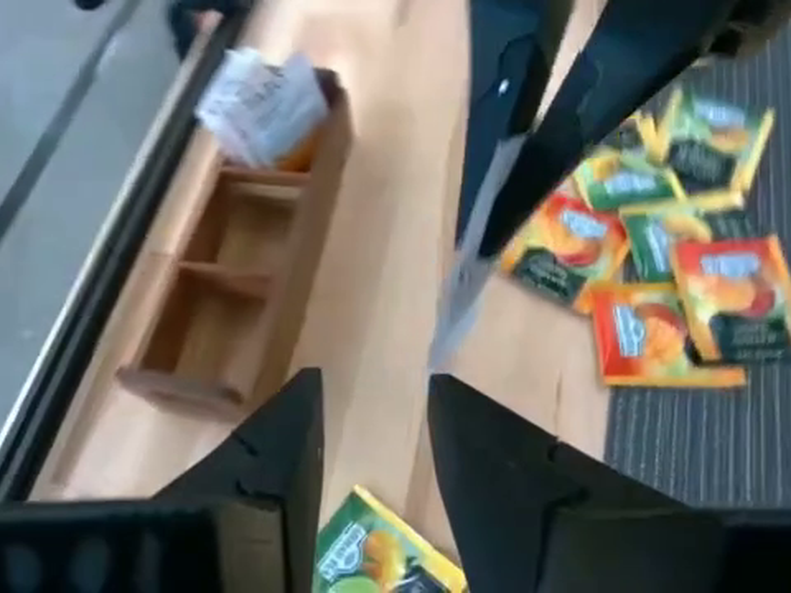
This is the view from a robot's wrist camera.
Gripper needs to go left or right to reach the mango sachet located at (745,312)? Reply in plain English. My answer: right.
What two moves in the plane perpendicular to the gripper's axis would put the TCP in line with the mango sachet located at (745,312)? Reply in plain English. Move 22.8 cm right and 5.5 cm down.
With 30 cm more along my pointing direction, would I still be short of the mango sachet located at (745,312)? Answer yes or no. no
